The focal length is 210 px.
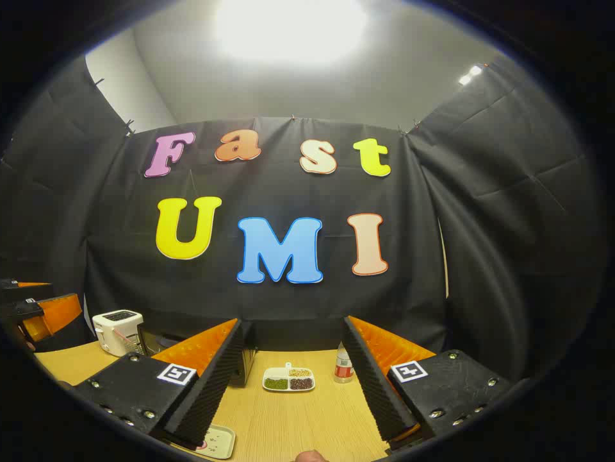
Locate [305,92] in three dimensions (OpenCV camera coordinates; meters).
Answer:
(0.017, -1.582, 1.609)

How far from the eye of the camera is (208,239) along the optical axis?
0.735 metres

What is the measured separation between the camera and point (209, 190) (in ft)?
2.583

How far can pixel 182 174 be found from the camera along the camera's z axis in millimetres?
788

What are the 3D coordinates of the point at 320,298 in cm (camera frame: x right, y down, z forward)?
(5.5, 29.4, 75.6)

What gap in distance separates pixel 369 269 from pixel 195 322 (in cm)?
70.2

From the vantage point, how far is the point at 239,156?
85.8 cm

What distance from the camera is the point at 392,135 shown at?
1.075 metres

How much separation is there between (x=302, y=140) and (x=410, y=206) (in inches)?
25.88

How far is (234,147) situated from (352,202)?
0.630m

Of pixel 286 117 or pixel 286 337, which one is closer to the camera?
pixel 286 337

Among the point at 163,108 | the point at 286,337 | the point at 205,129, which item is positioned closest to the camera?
the point at 286,337

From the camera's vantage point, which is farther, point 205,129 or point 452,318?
point 205,129

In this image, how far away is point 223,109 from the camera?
1758 mm

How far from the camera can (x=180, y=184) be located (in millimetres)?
776

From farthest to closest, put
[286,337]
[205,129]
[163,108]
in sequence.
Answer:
[163,108] → [205,129] → [286,337]

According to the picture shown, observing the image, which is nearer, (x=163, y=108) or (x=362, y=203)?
(x=362, y=203)

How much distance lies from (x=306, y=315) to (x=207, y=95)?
7.928 feet

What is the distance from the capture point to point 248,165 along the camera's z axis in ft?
2.794

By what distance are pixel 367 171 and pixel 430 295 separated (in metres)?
0.749

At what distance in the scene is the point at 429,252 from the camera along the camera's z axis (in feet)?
2.792

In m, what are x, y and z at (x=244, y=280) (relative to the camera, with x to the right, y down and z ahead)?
(-0.235, 0.209, 0.721)

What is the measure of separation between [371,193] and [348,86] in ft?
5.036
